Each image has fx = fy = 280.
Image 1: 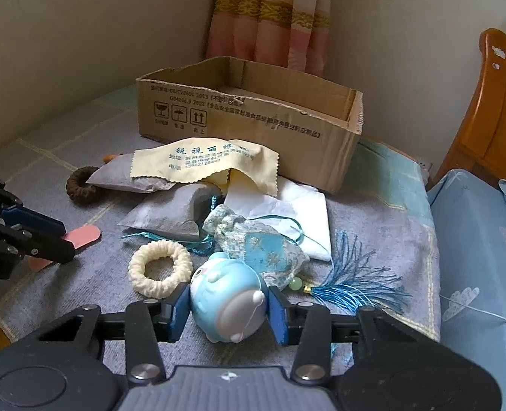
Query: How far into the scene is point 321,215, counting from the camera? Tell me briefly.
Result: Estimated at 0.255 metres.
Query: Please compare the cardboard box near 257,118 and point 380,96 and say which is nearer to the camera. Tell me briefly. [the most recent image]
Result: The cardboard box near 257,118.
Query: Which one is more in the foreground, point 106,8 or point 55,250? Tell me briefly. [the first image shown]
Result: Point 55,250, I think.
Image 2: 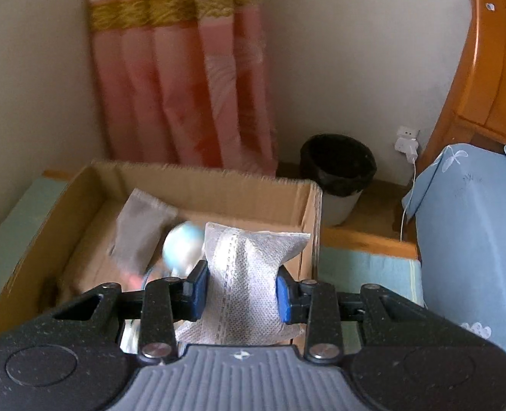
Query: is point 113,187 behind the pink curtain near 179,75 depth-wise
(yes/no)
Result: no
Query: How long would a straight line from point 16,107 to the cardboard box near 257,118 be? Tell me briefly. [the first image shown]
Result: About 0.365 metres, straight-line.
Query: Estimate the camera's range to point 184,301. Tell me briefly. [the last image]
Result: About 0.094 metres.
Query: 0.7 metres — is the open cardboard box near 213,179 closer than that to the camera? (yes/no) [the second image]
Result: yes
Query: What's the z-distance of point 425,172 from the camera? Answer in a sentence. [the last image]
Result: The camera is 0.799 metres from point 425,172.
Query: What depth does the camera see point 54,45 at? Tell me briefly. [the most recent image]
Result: About 0.358 metres.
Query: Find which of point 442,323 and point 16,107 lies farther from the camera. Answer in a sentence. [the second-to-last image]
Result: Point 442,323 is the more distant one.
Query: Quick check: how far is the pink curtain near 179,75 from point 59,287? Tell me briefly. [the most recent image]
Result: About 0.441 metres apart.
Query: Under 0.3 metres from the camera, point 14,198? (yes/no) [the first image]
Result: yes
